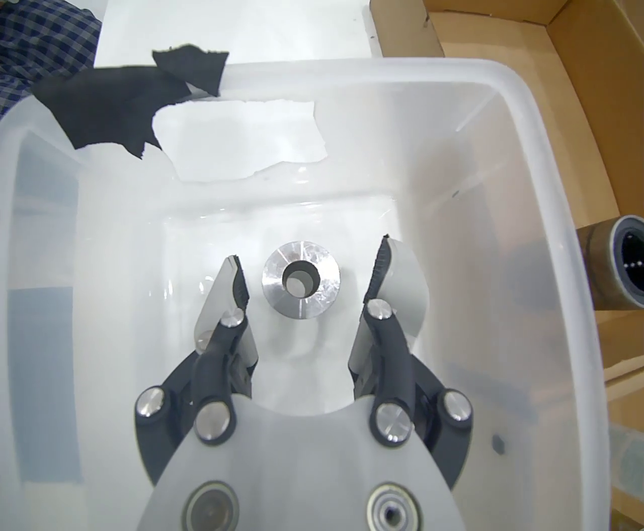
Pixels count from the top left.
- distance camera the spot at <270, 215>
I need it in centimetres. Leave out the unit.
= 17.2
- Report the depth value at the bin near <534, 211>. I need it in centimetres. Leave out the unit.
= 8.3
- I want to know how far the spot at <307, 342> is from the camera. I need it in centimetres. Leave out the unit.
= 16.0
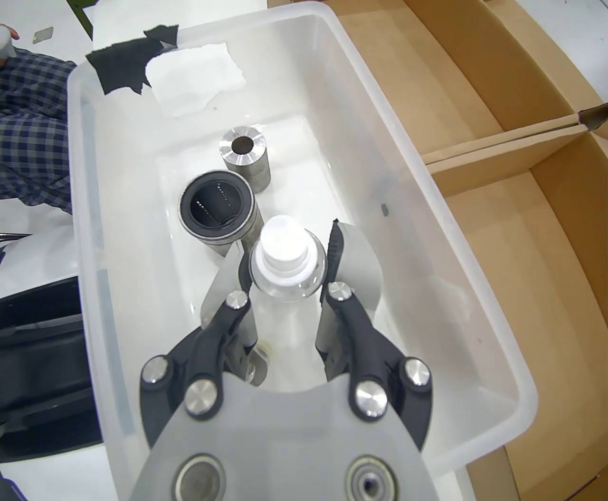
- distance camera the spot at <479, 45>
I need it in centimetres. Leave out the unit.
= 23.8
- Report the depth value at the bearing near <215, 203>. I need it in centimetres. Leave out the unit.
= 18.2
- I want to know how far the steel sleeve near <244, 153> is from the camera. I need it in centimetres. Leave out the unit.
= 18.3
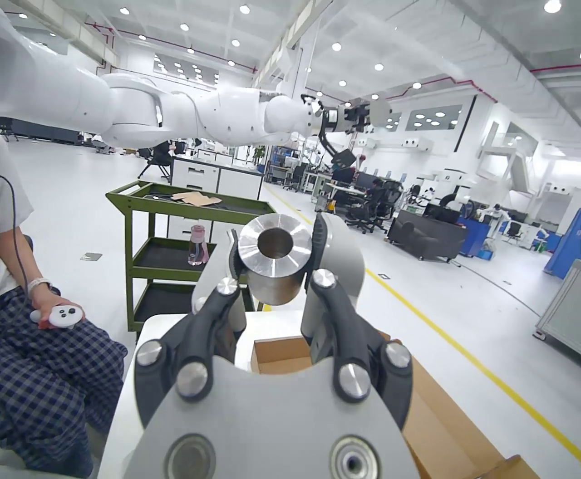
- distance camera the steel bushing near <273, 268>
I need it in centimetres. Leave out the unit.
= 10.6
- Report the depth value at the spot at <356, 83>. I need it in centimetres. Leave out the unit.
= 556.3
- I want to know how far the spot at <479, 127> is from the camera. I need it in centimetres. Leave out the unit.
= 399.9
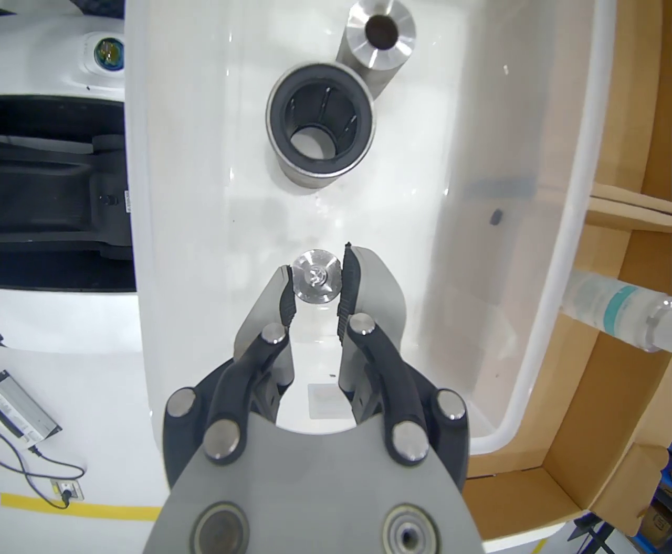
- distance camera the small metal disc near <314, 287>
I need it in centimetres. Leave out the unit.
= 12.9
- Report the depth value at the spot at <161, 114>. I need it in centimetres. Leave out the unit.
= 10.0
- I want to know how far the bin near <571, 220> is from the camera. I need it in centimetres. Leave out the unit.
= 10.9
